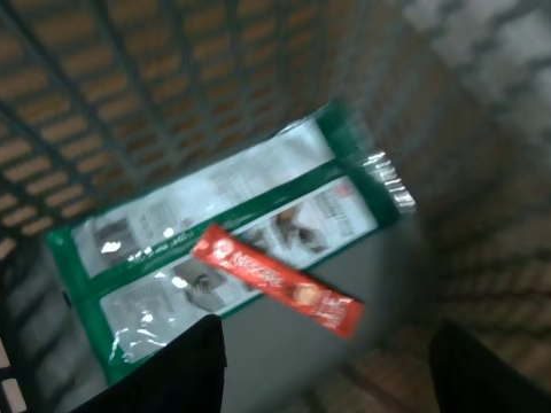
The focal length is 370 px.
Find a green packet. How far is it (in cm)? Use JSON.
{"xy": [309, 201], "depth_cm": 37.8}
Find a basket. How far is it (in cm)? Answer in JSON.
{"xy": [119, 90], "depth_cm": 24.9}
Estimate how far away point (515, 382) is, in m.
0.063
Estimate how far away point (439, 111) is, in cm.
29.6
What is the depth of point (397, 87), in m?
0.322
